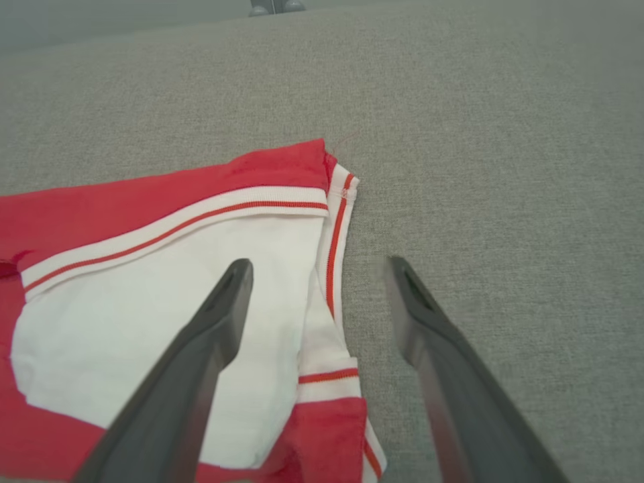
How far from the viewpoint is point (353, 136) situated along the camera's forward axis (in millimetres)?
222

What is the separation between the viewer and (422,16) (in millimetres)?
304

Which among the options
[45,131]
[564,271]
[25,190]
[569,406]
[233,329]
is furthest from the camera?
[45,131]

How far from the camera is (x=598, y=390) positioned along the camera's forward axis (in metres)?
0.15

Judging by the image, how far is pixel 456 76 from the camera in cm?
25.0

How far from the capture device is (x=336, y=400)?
0.14 metres

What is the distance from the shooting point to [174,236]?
0.576 ft

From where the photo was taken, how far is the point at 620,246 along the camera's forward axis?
7.01 inches

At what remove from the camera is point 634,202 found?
0.19 metres

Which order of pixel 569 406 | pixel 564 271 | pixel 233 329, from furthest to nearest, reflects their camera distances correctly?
pixel 564 271 → pixel 569 406 → pixel 233 329

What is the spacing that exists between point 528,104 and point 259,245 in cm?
21.1

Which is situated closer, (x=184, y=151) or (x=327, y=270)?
(x=327, y=270)

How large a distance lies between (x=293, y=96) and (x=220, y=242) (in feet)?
0.44

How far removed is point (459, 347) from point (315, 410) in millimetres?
83

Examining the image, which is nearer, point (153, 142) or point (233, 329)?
point (233, 329)

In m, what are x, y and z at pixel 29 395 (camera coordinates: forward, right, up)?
(0.145, -0.139, -0.073)

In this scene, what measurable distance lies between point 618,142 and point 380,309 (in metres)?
0.19

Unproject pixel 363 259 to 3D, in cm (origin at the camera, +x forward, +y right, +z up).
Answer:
(18.0, 2.2, -1.0)

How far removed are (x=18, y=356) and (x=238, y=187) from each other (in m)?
0.14

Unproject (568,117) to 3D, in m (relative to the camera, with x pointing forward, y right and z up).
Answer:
(0.226, 0.167, 0.084)

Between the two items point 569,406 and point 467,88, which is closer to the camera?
point 569,406

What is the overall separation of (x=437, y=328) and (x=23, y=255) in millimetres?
219

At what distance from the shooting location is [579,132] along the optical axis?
21.9cm
